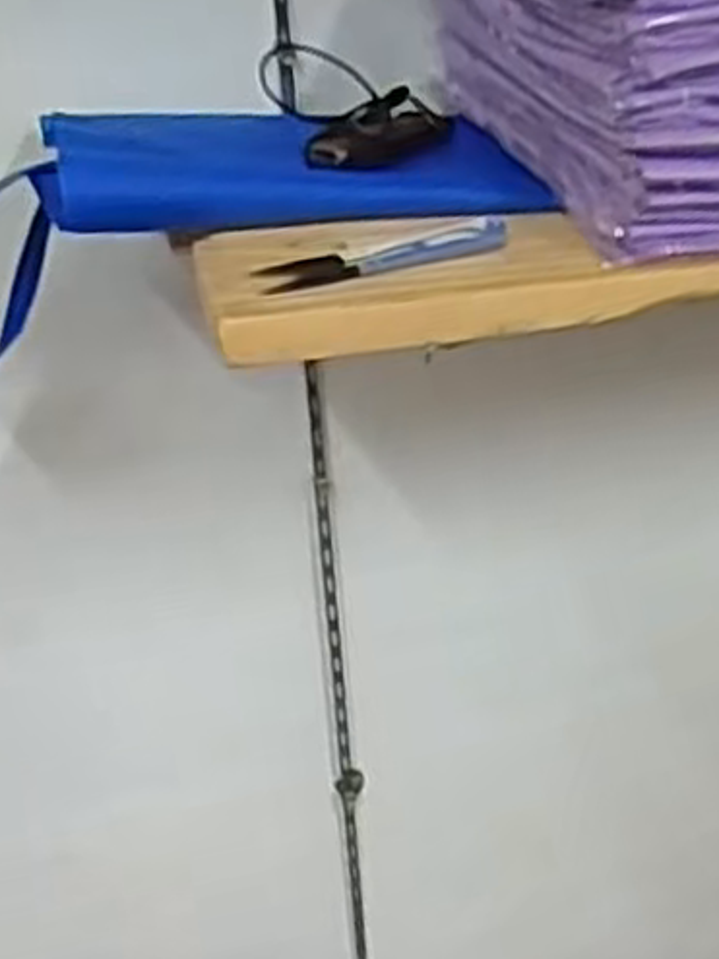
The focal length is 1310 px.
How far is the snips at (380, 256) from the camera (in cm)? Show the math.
Edge pixels: (265, 286), (507, 231)
Physical size: about 11.3 cm
Apparent size = sqrt((507 - 265)^2 + (286 - 231)^2) = 248 px
Distance from the camera = focal length * physical size / apparent size = 1310 * 11.3 / 248 = 59.7 cm
